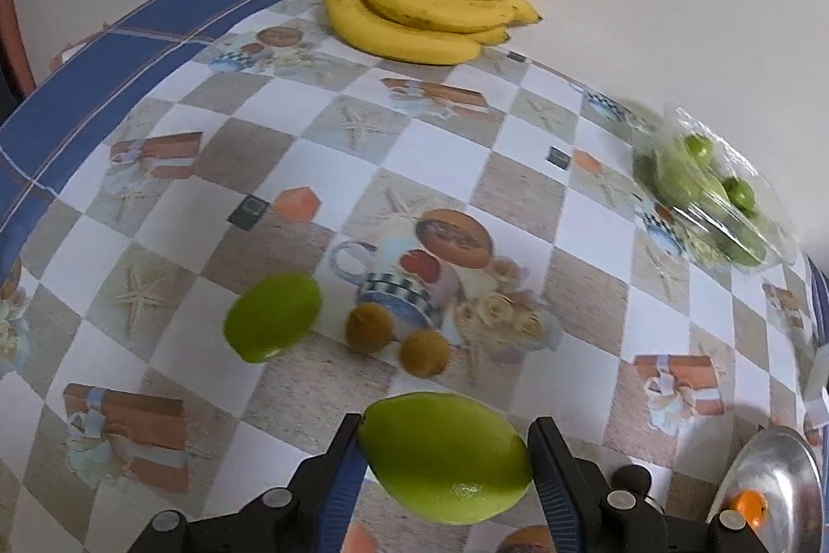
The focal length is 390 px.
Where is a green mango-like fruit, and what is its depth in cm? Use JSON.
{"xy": [444, 462], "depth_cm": 9.3}
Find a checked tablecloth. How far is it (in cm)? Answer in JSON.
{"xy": [285, 177], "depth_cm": 23.5}
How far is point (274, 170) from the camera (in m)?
0.23
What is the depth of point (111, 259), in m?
0.19
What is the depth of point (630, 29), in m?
0.30
